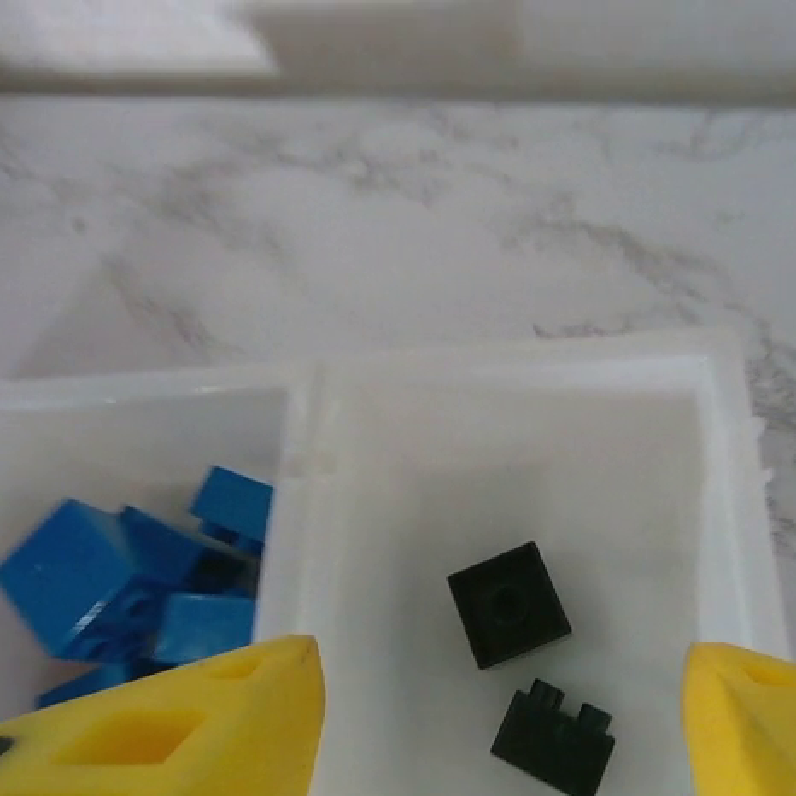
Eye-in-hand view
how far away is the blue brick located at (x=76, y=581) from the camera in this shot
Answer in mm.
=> Around 200 millimeters
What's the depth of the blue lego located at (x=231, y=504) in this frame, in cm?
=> Around 23.5 centimeters
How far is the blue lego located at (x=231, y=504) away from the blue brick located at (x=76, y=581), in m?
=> Around 0.052 meters
